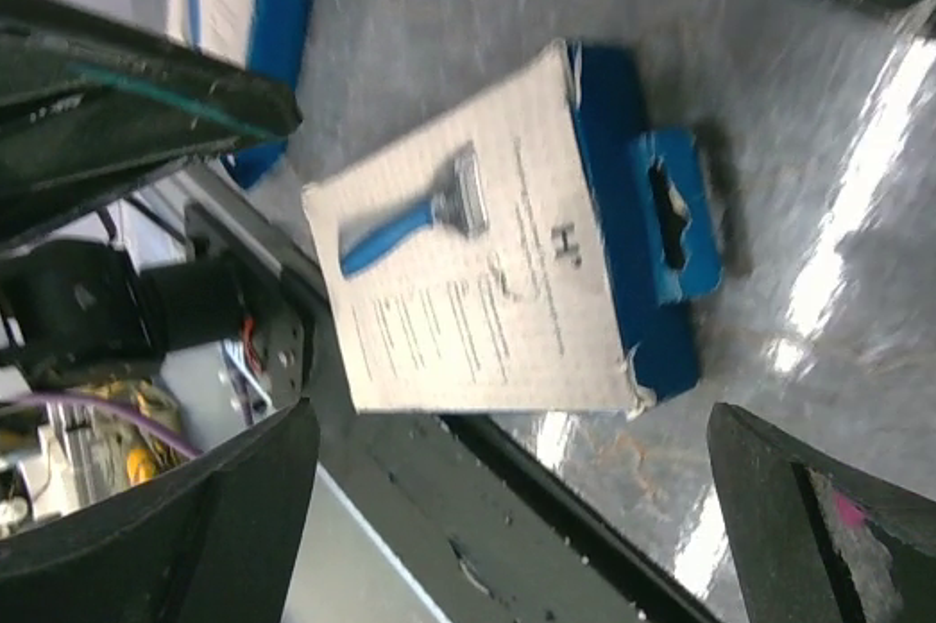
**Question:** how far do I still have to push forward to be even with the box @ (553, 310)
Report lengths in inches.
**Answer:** Roughly 3 in.

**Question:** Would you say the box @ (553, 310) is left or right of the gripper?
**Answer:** Right.

